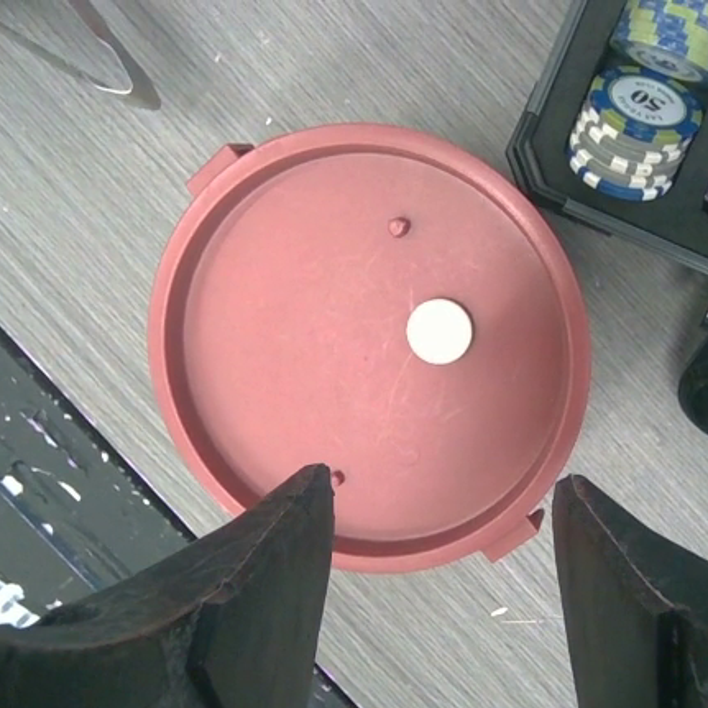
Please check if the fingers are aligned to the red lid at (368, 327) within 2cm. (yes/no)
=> No
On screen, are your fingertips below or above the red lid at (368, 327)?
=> Below
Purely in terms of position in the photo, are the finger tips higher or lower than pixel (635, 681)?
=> Higher
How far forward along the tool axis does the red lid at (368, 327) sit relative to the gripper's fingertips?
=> Approximately 8.6cm
